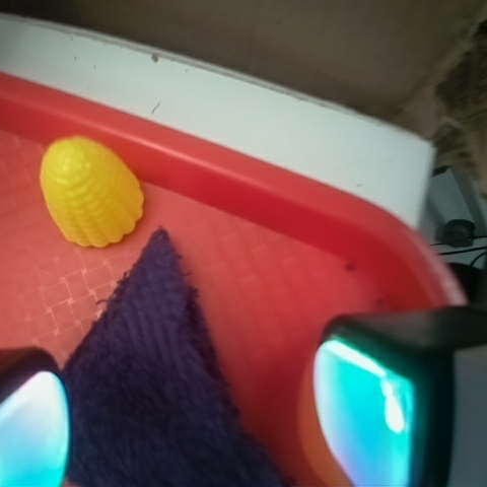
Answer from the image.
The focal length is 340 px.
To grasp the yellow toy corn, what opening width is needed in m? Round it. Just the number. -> 0.03
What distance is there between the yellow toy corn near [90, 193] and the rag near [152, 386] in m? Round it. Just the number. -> 0.06
